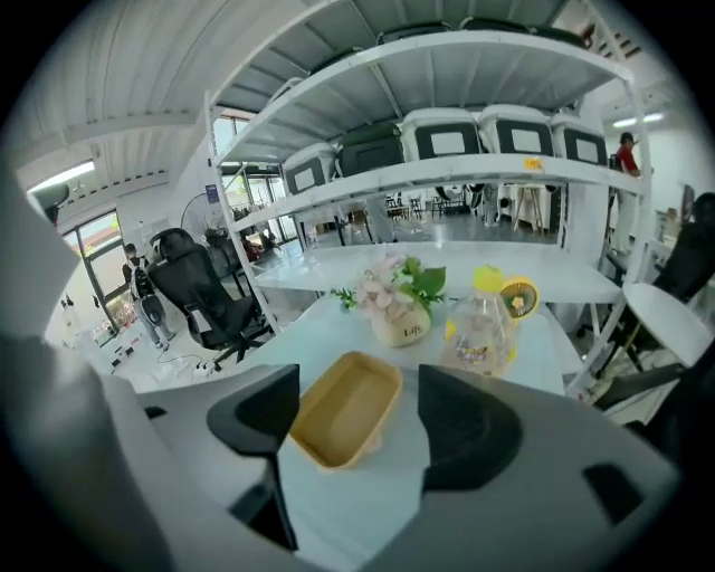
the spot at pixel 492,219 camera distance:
284.5 centimetres.
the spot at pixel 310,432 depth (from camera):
19.4 centimetres.
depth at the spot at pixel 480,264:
61.7 centimetres.
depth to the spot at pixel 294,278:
88.4 centimetres.
